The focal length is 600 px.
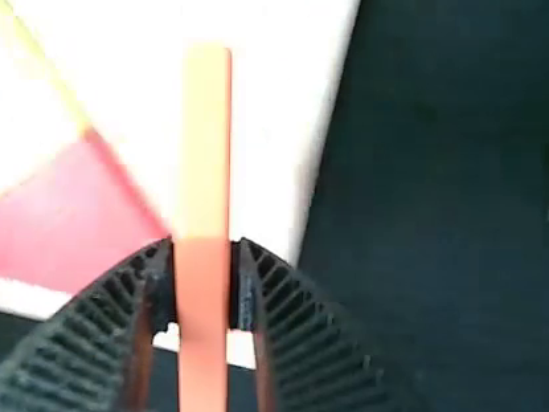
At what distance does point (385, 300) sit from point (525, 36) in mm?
83

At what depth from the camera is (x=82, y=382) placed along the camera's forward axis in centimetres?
8.7

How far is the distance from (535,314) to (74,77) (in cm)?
15.0

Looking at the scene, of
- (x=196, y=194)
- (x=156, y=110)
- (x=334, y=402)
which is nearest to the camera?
(x=334, y=402)

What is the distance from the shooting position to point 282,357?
0.097 metres

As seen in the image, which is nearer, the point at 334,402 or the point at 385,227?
the point at 334,402

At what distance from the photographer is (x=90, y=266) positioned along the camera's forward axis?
0.181 m

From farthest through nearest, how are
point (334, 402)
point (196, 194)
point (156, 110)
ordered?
point (156, 110), point (196, 194), point (334, 402)

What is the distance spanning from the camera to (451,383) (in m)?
0.194

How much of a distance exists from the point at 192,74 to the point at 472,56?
0.083 metres

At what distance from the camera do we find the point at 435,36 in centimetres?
15.9

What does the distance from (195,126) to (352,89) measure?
0.201 feet

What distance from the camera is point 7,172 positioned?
17.3 cm

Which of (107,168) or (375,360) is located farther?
(107,168)

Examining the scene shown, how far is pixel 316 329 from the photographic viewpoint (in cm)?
10.3

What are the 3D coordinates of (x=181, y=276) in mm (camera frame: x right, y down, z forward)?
(-19, 14, 122)

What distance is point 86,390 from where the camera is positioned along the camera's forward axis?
0.283 feet

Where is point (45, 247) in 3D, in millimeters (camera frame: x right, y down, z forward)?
(-70, 13, 180)

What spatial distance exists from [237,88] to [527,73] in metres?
0.077

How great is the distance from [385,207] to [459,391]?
0.214ft

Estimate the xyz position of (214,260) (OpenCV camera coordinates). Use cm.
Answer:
(-1.2, 1.1, 12.2)

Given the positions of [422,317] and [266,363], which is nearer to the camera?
[266,363]

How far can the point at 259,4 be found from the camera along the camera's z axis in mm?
156
